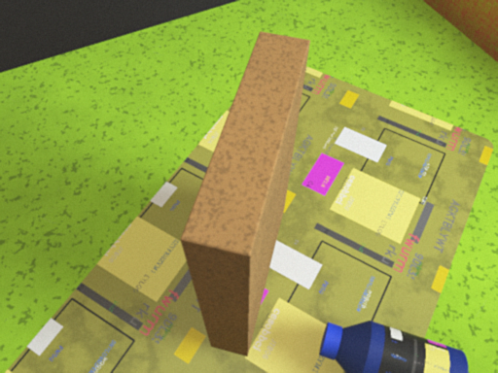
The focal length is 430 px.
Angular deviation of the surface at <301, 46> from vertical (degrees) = 90 degrees
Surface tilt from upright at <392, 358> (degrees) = 79 degrees
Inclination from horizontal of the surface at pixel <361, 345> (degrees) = 34 degrees
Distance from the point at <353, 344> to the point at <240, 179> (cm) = 21.4 centimeters
